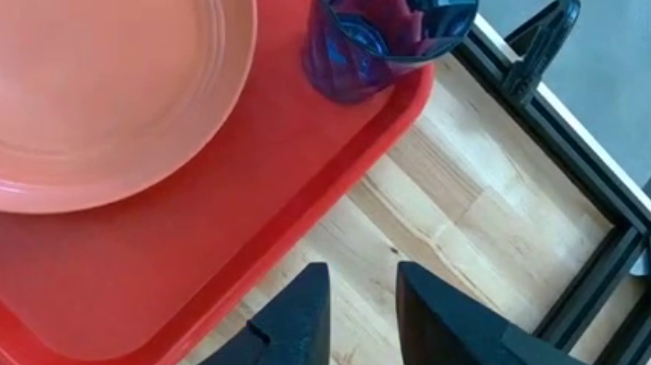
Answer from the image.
Operator: What side-to-side motion aligns the claw with the cup @ (388, 6)? I need it in m.
Robot: From here, 0.032 metres to the right.
Operator: Tell me the along-axis distance from the gripper's tips to the cup @ (388, 6). I need it in m.
Robot: 0.241 metres ahead.
Operator: Please tell me how far I should go up or down in the gripper's frame to center on the cup @ (388, 6). I need it in m.
Robot: Target offset 0.059 metres up.
